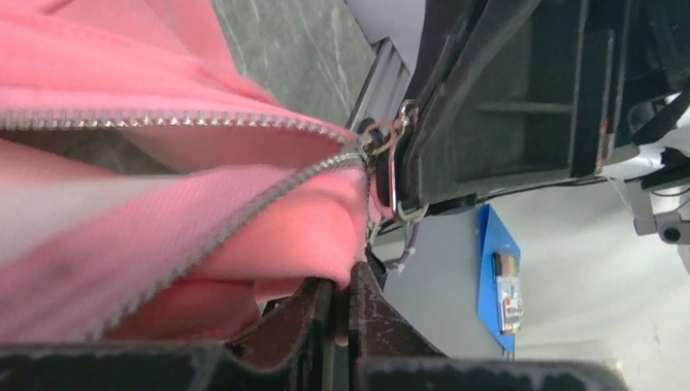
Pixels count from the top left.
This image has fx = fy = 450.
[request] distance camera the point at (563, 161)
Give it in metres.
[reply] 0.152 m.
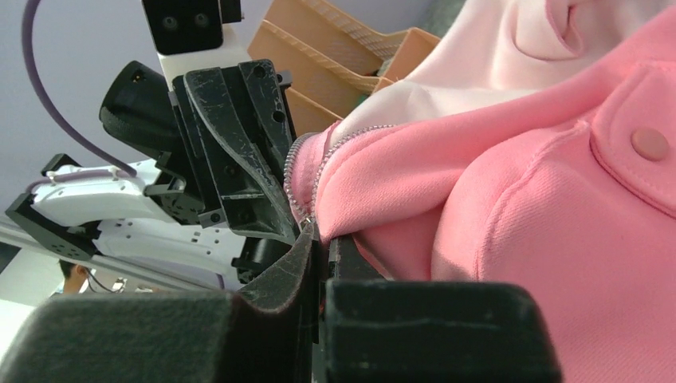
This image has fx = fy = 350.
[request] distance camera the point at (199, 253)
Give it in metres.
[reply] 0.462 m.
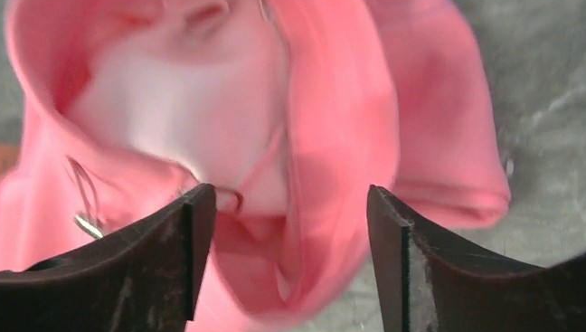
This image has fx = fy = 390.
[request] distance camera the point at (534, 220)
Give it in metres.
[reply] 0.214 m.
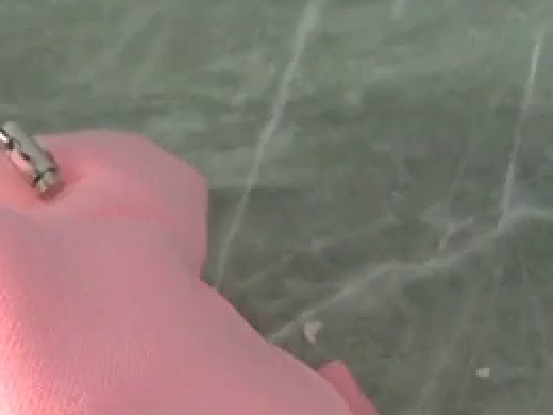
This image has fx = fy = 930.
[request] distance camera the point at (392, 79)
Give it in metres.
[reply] 0.482 m.
